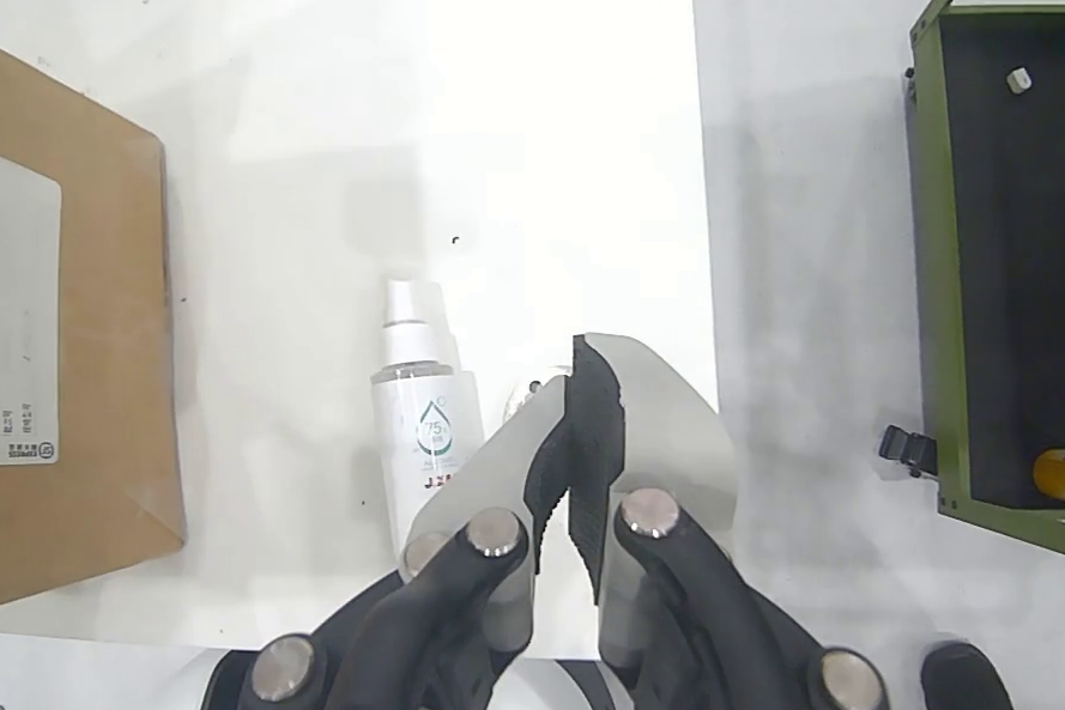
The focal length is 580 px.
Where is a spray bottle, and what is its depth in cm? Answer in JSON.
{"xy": [423, 404], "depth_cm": 26.2}
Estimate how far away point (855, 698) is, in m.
0.067
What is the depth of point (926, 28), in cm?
73.7
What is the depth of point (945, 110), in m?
0.717
